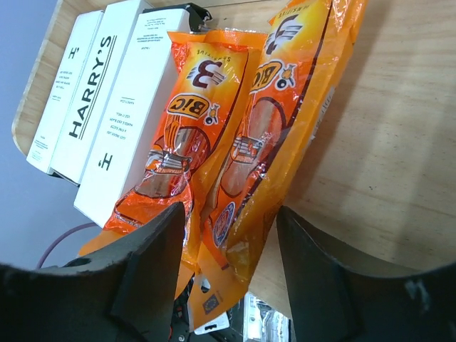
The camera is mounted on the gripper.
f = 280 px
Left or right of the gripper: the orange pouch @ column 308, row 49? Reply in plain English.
Right, I think.
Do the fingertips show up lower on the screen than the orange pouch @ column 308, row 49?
Yes.
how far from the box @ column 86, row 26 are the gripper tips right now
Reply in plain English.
Estimated at 9.9 inches.
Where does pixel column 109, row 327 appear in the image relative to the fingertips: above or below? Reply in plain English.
Pixel column 109, row 327 appears below the fingertips in the image.
